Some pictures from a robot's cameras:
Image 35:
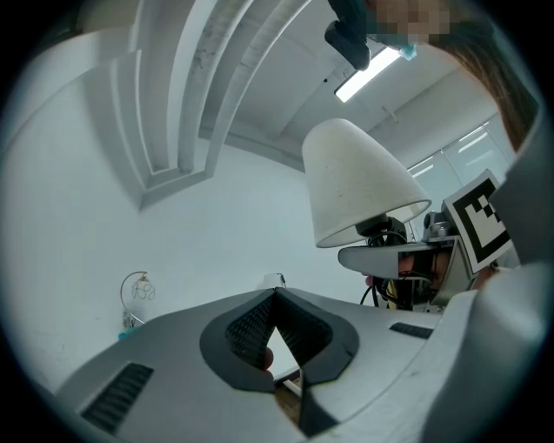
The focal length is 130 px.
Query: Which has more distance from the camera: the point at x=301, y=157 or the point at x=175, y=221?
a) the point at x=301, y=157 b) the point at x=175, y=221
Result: a)
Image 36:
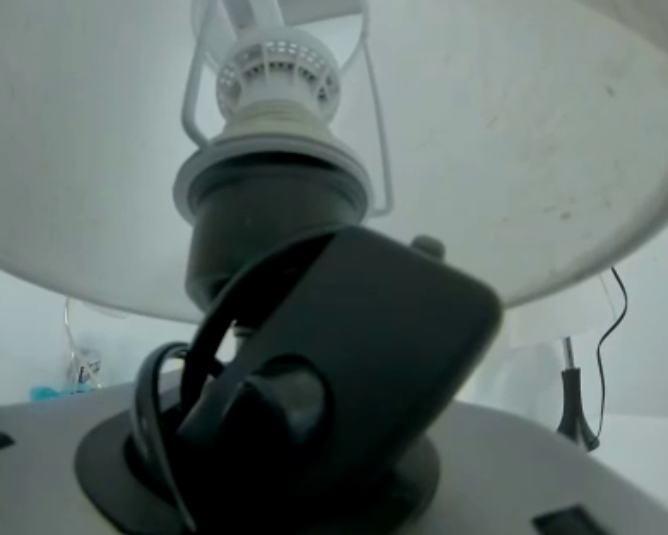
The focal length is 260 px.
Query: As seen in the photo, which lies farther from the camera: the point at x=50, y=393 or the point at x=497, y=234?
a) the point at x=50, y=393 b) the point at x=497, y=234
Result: b)
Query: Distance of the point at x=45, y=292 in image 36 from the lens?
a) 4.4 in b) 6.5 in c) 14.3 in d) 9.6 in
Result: c)
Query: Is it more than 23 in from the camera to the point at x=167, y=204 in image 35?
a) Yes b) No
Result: a)
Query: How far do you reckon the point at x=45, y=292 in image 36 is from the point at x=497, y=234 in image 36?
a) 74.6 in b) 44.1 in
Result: b)
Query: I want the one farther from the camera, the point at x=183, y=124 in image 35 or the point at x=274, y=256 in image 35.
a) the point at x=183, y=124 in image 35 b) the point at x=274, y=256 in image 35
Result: b)
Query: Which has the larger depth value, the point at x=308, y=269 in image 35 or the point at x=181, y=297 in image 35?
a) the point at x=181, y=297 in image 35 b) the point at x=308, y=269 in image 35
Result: b)
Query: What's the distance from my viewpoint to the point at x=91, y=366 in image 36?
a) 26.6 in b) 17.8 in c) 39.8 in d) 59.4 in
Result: b)
